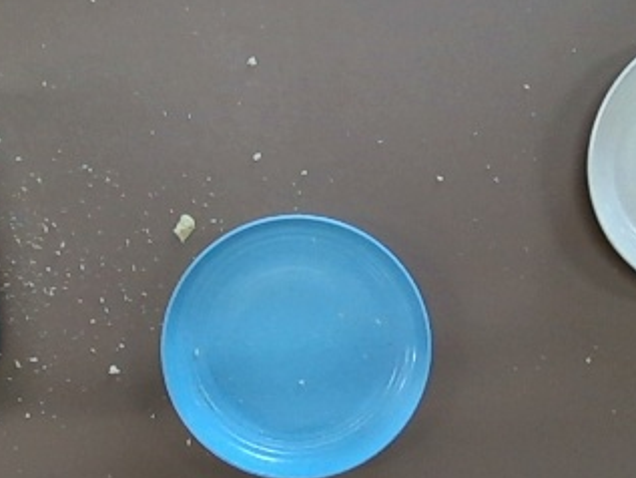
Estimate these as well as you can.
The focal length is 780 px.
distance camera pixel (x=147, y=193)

576 mm.

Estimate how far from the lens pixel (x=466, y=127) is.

590 mm.

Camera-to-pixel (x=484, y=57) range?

587 mm.

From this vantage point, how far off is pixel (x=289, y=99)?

580 mm.

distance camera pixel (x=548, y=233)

598 mm.

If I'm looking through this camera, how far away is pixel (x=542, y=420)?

608 mm.

